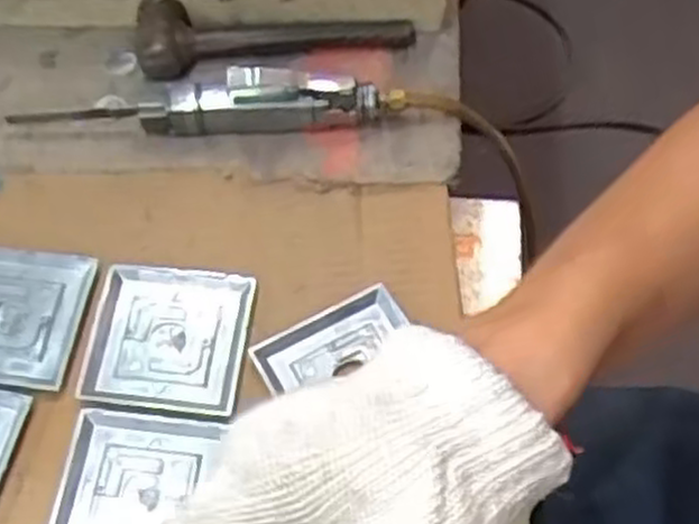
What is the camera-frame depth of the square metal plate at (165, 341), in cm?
51.1
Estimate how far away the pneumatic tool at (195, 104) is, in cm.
56.5
